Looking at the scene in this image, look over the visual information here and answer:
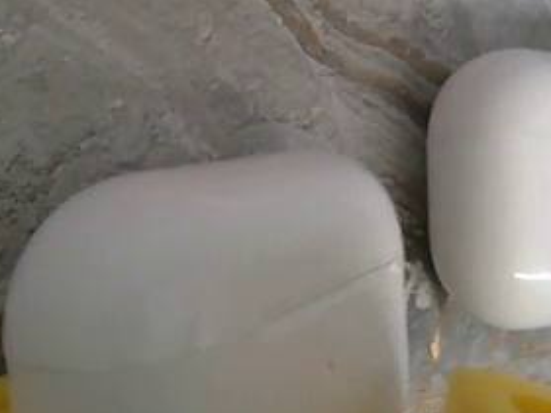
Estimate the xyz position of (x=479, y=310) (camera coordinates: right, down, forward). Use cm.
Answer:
(3.1, 1.6, 12.2)

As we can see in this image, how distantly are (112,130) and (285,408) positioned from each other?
1.77 inches

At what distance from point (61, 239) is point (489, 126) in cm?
7.0

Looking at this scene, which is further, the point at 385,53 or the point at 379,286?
the point at 385,53

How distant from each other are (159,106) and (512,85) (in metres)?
0.053

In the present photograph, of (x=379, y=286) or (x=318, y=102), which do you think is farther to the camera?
(x=318, y=102)

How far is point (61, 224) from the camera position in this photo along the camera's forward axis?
0.070 m

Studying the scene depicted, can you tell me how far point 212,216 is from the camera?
0.239 feet

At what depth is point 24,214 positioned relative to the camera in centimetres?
9.5

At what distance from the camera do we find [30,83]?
94mm

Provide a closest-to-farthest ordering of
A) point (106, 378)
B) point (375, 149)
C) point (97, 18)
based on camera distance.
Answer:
point (106, 378) → point (97, 18) → point (375, 149)

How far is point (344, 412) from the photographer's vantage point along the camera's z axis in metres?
0.080

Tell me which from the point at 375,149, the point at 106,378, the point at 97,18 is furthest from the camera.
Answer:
the point at 375,149

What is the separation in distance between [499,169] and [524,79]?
0.015 metres

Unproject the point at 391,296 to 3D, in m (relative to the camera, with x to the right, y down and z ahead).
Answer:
(0.013, 0.010, 0.086)

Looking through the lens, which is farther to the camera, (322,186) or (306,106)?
(306,106)

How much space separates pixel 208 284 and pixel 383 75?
66 mm

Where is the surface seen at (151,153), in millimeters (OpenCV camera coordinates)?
(-17, -7, 104)

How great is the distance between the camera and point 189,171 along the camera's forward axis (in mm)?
79

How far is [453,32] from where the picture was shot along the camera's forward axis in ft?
0.436

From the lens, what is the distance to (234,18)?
0.360 feet

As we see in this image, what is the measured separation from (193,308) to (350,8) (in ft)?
0.226

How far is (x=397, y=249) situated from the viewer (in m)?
0.089
